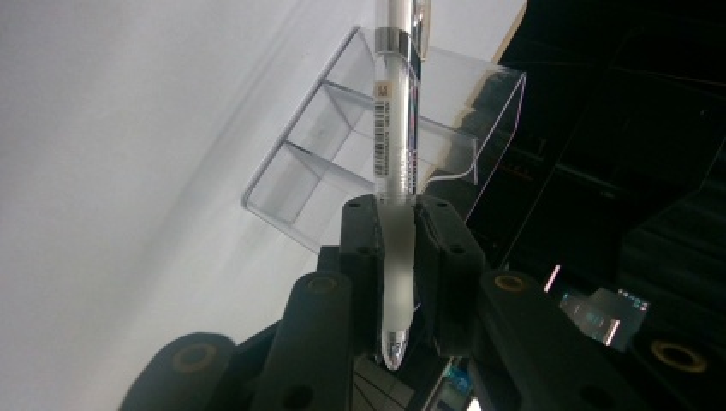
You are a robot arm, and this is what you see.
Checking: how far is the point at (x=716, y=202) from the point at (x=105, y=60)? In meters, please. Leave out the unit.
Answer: 2.762
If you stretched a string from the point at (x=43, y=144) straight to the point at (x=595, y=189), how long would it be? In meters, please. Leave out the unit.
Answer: 2.245
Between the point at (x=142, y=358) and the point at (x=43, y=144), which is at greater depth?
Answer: point at (x=142, y=358)
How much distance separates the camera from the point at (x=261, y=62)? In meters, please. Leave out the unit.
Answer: 0.172
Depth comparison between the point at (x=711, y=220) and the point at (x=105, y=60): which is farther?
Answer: point at (x=711, y=220)
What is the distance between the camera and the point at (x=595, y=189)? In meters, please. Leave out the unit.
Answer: 1.934
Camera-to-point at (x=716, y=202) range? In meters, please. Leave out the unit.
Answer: 2.013
